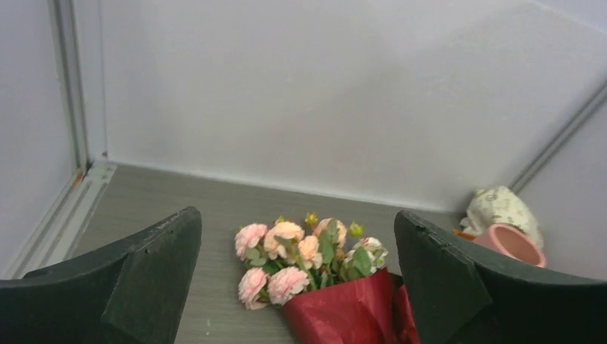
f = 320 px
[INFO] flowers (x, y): [299, 254]
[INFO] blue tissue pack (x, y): not in the image
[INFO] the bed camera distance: no bed visible
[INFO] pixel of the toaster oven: not found
